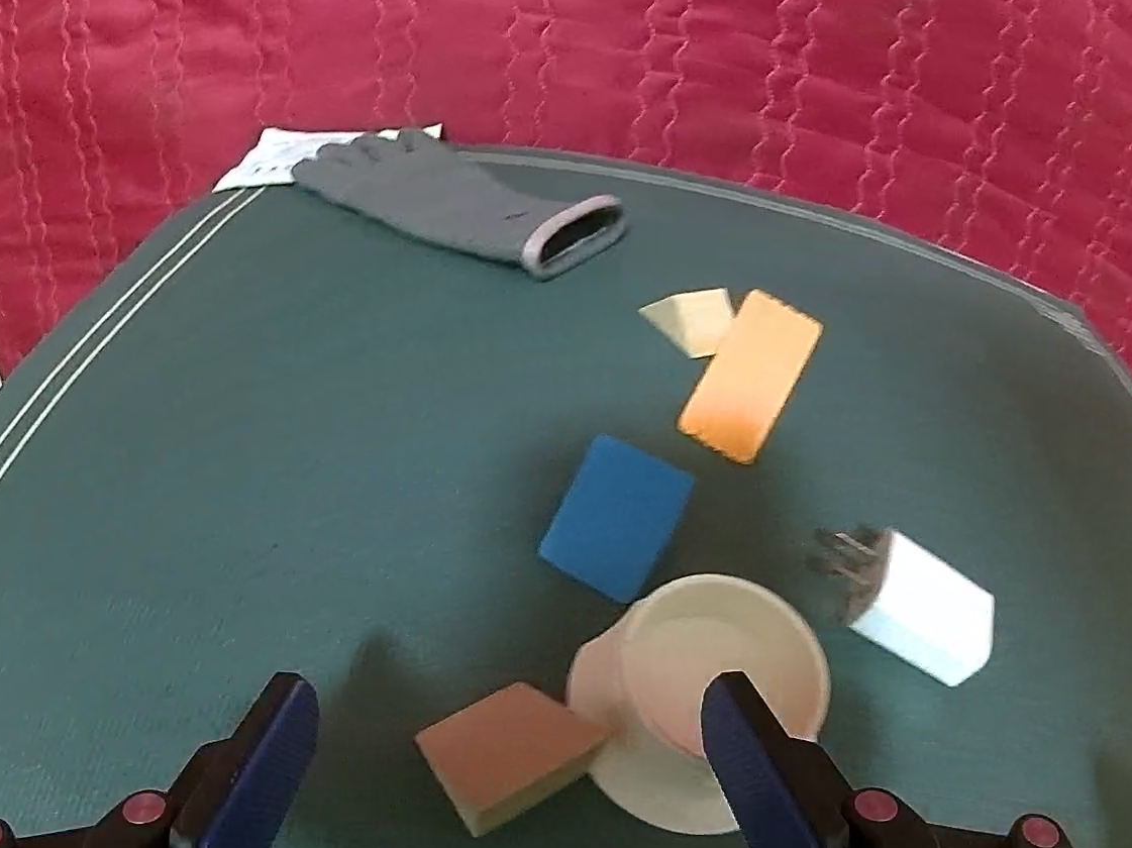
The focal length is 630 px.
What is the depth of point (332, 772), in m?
0.128
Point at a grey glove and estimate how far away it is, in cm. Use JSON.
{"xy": [459, 201], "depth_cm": 29.3}
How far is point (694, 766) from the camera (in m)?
0.114
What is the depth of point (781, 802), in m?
0.074
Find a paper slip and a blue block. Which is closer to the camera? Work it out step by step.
Paper slip: at (268, 156), depth ≈ 36.9 cm
Blue block: at (615, 530), depth ≈ 16.4 cm
Depths: 16.4 < 36.9
Answer: blue block
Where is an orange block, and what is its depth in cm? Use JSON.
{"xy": [752, 375], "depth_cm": 20.2}
